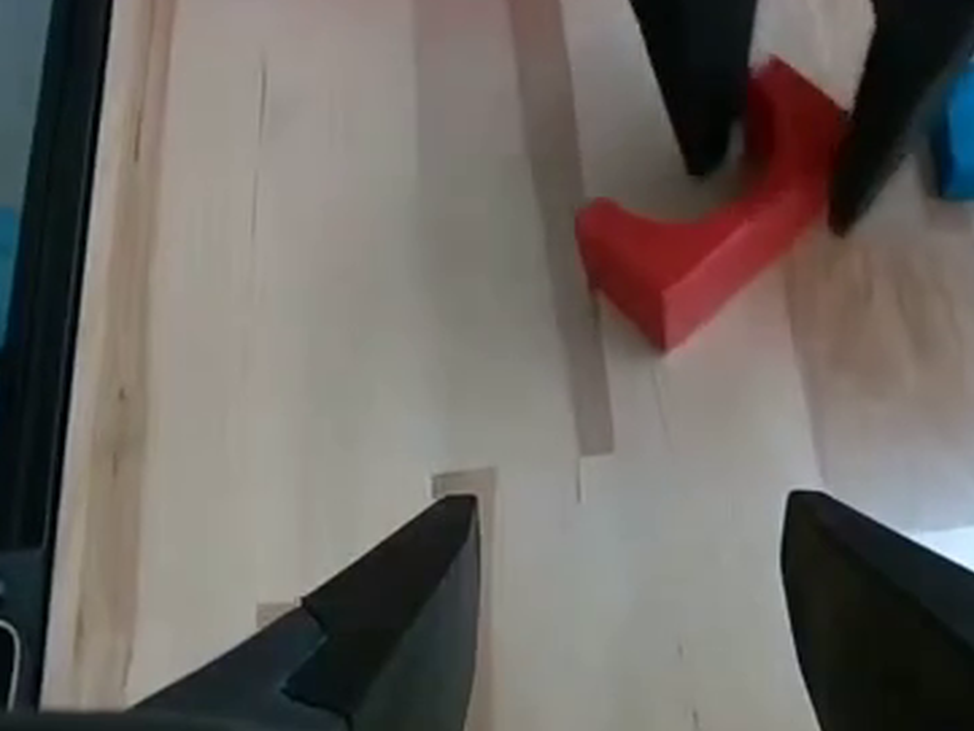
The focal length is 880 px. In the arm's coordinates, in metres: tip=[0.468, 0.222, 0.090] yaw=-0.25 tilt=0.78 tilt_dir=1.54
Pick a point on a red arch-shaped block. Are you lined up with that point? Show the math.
Red arch-shaped block: at (719, 227)
Going straight down, the gripper lands at: (678, 623)
Offset right in the image ≈ 0.014 m
Offset up in the image ≈ 0.077 m
Image right, in the arm's axes = (cos(yaw), sin(yaw)) = (cos(-0.25), sin(-0.25)) = (0.969, -0.247)
Image up, in the arm's axes = (-sin(yaw), cos(yaw)) = (0.247, 0.969)
Move = offset right × image right + offset up × image up = 0.014 × (0.969, -0.247) + 0.077 × (0.247, 0.969) = (0.033, 0.071) m
New position = tip + move = (0.468, 0.222) + (0.033, 0.071) = (0.501, 0.293) m
Length of the move = √(0.033² + 0.071²) = 0.078 m
Lined up (within 0.02 m)? 0.078 ≥ 0.02, so no
